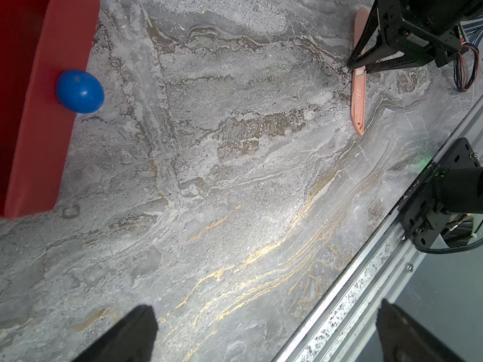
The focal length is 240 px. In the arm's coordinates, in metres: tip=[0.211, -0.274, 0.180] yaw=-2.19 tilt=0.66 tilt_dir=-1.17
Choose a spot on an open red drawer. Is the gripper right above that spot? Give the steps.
Open red drawer: pixel (41, 129)
Spot straight below the gripper: (207, 248)
Error right in the image ≈ -0.122 m
Error up in the image ≈ 0.091 m
Image right, in the arm's axes = (cos(yaw), sin(yaw)) = (cos(-2.19), sin(-2.19)) = (-0.580, -0.814)
Image up, in the arm's axes = (-sin(yaw), cos(yaw)) = (0.814, -0.580)
Move = error right × image right + error up × image up = -0.122 × (-0.580, -0.814) + 0.091 × (0.814, -0.580) = (0.145, 0.047) m
Goal = tip + move = (0.211, -0.274) + (0.145, 0.047) = (0.356, -0.227) m
Distance to move = √(0.145² + 0.047²) = 0.152 m
Lined up (within 0.02 m)? 0.152 ≥ 0.02, so no
